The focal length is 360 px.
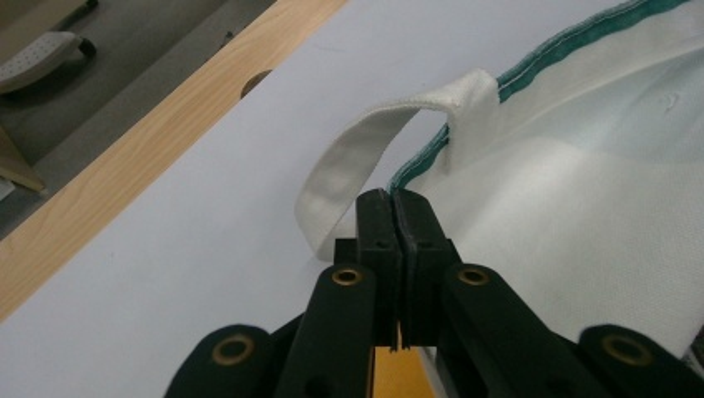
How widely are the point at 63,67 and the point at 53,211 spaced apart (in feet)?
5.102

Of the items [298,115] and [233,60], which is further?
[233,60]

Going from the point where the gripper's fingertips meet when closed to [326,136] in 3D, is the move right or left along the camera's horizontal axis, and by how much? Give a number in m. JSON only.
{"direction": "left", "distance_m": 0.028}

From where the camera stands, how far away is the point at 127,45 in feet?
4.659

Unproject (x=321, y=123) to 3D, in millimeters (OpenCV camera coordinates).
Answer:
(-23, -55, 260)

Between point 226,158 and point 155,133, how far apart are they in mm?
106

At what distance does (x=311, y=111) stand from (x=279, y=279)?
0.125 metres

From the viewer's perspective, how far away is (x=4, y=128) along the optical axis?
1.353m

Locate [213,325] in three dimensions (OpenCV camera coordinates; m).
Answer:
(-0.082, 0.075, 0.212)

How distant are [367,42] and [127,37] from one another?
157.6cm

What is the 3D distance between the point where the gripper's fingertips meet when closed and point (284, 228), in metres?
0.128

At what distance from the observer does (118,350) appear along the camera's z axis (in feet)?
0.713

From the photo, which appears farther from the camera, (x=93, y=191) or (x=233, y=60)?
(x=233, y=60)

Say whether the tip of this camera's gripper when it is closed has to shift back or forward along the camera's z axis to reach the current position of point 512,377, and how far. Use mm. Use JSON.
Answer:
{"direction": "back", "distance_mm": 65}

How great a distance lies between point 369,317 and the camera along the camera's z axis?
0.061 metres

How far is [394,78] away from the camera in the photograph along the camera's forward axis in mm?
265

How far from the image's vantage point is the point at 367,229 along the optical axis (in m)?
0.089

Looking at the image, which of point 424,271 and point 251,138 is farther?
point 251,138

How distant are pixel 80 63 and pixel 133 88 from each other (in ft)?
1.162

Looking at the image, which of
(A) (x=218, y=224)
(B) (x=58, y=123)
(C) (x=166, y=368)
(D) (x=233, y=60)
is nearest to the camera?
(C) (x=166, y=368)

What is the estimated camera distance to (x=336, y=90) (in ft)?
0.891

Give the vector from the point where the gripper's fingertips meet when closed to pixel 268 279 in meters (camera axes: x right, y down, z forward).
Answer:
(-0.060, 0.041, 0.103)

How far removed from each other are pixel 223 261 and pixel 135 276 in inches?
2.52

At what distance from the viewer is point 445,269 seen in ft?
0.260

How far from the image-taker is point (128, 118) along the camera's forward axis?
1.237 meters

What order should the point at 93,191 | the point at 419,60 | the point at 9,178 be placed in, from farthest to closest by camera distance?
the point at 9,178 > the point at 93,191 > the point at 419,60

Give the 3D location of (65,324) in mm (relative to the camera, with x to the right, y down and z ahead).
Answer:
(-187, 82, 233)
